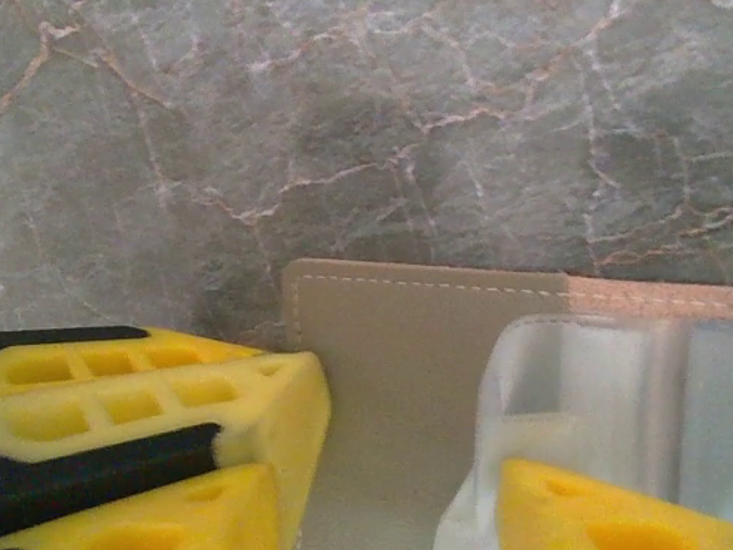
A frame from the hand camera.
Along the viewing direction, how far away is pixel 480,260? In camera coordinates, pixel 480,260 has a depth of 108 mm.
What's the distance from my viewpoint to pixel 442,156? Pixel 442,156 lies at roughly 108 mm from the camera.
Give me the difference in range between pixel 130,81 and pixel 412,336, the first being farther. The difference in camera distance, pixel 130,81 minus pixel 412,336, is 21 mm.
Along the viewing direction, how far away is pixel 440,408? Seen from the camera, pixel 440,408 lies at a depth of 117 mm.
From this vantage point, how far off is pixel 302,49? From the lens, pixel 302,49 is about 117 mm away.
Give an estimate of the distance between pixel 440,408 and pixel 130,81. As the crow flies, pixel 440,408 to pixel 130,81 is 104 mm.
